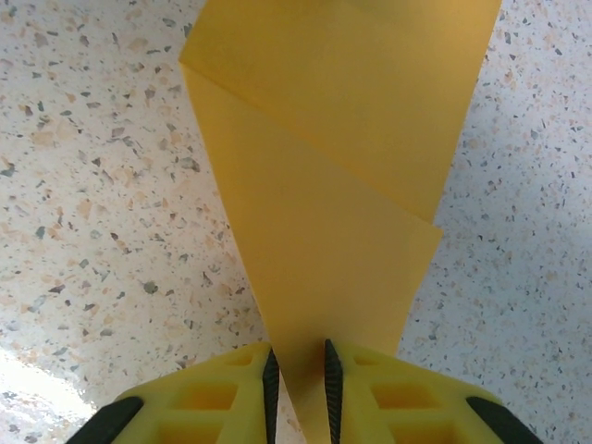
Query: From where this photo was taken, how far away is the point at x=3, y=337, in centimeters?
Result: 9.0 cm
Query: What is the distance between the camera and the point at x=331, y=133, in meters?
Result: 0.114 m
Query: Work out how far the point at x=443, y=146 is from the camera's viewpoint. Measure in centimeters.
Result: 12.6 cm
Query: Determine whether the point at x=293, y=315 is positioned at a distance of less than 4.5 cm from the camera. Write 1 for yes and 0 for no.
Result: 0
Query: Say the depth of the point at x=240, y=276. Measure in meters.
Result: 0.110 m
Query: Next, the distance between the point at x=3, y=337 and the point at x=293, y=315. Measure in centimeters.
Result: 7.5 cm
